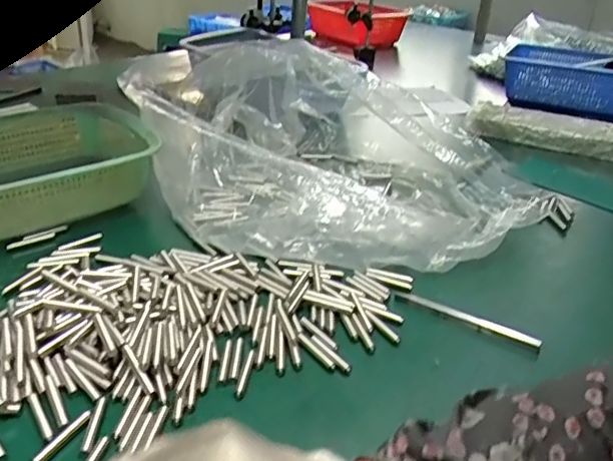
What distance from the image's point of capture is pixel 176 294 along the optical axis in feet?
1.709

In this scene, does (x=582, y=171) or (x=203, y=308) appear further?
(x=582, y=171)

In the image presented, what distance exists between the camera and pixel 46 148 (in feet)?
2.613

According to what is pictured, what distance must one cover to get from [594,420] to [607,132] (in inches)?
37.17

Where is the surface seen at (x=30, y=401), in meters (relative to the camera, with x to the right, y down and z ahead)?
(-0.202, 0.125, 0.411)

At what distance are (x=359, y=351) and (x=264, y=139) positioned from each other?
49.0 cm

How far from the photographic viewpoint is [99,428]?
390 millimetres

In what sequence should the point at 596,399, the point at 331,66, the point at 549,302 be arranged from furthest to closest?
the point at 331,66 → the point at 549,302 → the point at 596,399

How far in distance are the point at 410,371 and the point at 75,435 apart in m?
0.263

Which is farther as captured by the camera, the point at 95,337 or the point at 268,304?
the point at 268,304

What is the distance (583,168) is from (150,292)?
81.5 centimetres

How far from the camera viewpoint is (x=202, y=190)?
0.788 metres

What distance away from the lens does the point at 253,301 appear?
0.538 meters

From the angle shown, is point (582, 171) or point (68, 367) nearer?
point (68, 367)

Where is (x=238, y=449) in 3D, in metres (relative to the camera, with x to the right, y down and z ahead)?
(-0.024, 0.078, 0.201)

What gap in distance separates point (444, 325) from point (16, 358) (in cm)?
36.4

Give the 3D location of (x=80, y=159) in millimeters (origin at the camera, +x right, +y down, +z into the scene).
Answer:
(-330, -103, 819)

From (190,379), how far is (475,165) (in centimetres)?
53.9

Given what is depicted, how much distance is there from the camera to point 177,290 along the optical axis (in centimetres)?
52.3

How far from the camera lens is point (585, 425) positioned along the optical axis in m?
0.234

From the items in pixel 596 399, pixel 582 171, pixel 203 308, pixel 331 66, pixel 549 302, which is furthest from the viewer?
pixel 582 171

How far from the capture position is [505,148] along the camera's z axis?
106.1 centimetres

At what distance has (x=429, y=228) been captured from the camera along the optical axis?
618 millimetres
